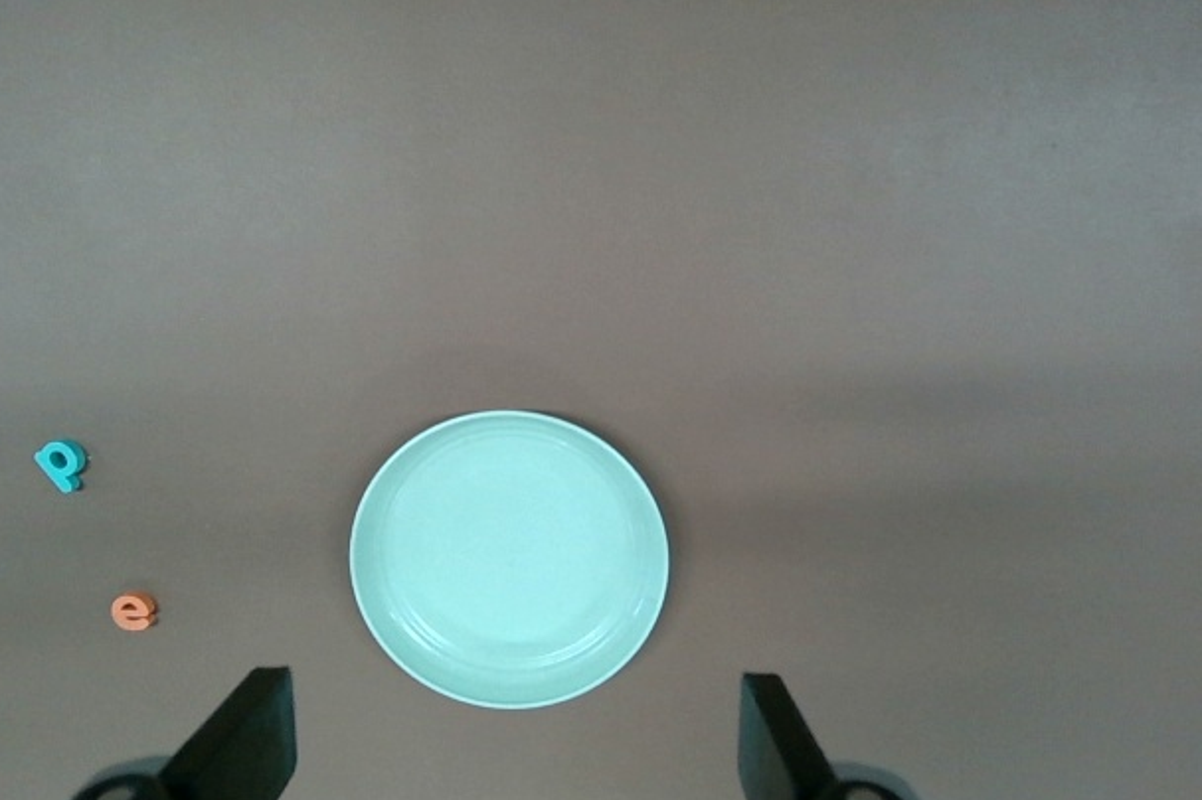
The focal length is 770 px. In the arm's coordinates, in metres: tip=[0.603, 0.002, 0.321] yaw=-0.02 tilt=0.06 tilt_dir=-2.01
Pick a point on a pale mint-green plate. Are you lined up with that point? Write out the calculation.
Pale mint-green plate: at (511, 561)
Spot straight below the gripper: (564, 424)
Offset right in the picture: about -0.037 m
Offset up in the picture: about -0.094 m
Picture right, in the arm's axes = (cos(yaw), sin(yaw)) = (cos(-0.02), sin(-0.02)) = (1.000, -0.020)
Picture up, in the arm's axes = (-sin(yaw), cos(yaw)) = (0.020, 1.000)
Move = offset right * picture right + offset up * picture up = -0.037 * (1.000, -0.020) + (-0.094) * (0.020, 1.000) = (-0.039, -0.093) m
Target = tip + move = (0.603, 0.002) + (-0.039, -0.093) = (0.564, -0.091) m
Length of the move = sqrt((-0.039)^2 + (-0.093)^2) = 0.101 m
Lined up (within 0.02 m)? 0.101 >= 0.02, so no
